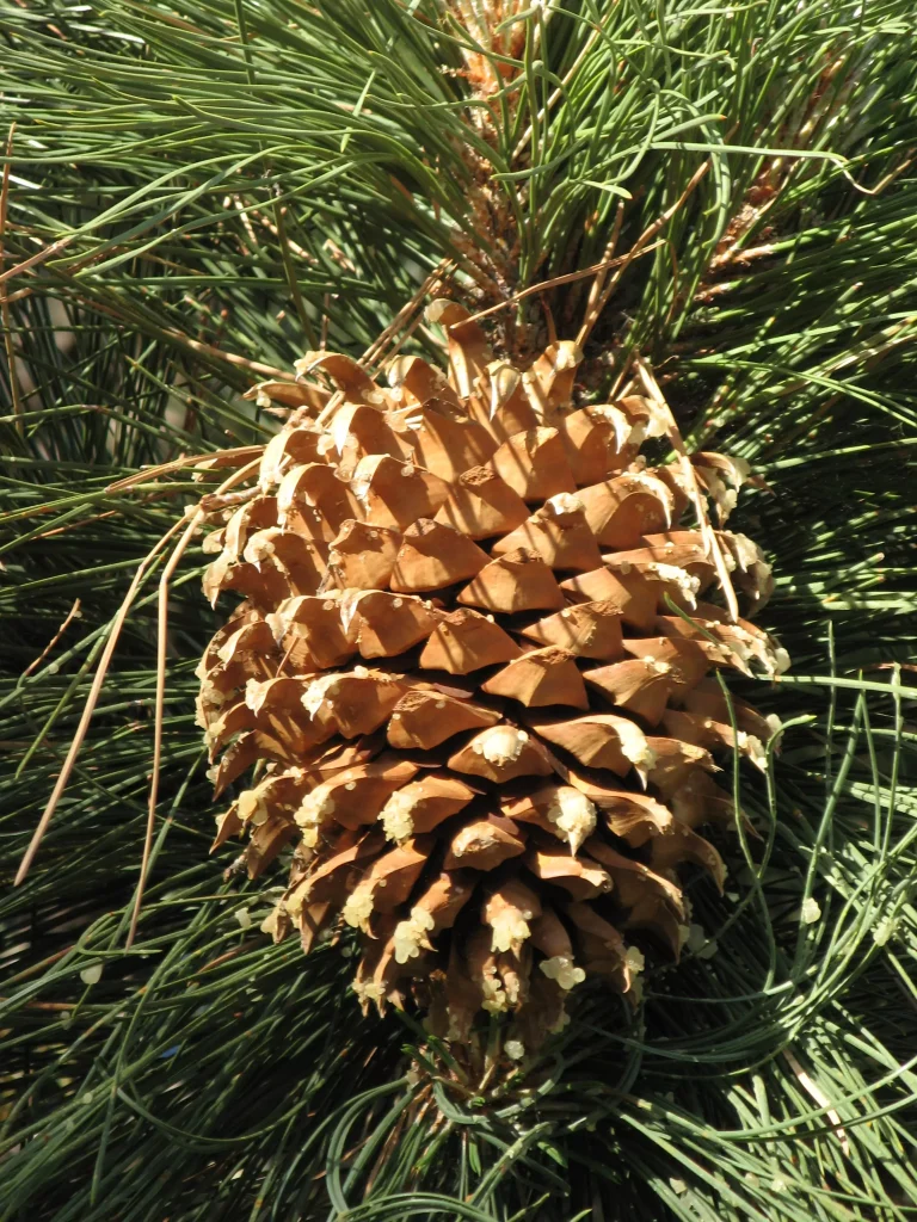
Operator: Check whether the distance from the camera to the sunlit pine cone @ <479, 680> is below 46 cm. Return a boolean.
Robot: false
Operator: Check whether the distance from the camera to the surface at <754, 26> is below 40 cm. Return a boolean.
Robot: false
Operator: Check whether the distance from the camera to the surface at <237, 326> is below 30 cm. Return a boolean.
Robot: false
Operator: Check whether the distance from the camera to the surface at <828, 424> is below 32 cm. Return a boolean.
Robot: false
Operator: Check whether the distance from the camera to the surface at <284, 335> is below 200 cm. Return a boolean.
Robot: true
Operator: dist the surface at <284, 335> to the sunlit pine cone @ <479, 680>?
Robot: It comes to 24.6 cm.
